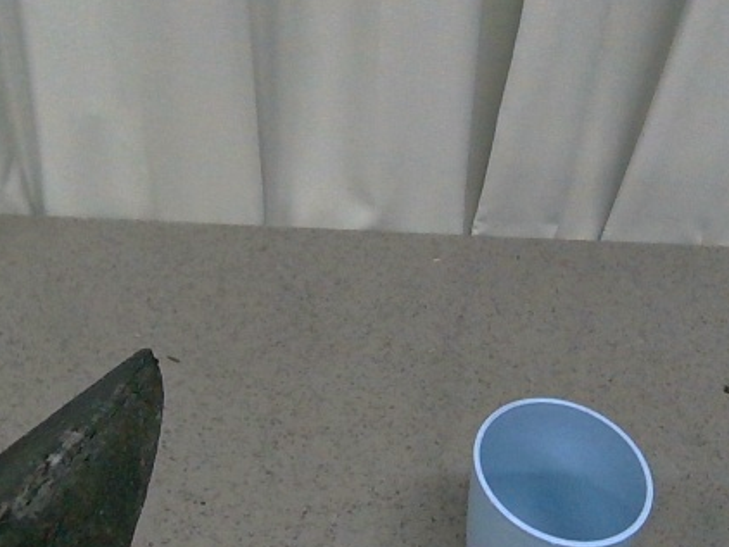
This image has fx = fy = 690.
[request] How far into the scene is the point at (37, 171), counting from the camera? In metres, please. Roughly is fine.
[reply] 0.66
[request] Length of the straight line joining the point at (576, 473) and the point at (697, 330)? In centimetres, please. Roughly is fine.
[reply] 27
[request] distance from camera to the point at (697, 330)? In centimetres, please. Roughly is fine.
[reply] 55
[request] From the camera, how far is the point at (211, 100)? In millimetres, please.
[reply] 599
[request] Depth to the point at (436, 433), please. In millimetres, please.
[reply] 453
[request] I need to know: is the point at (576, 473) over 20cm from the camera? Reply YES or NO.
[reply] YES
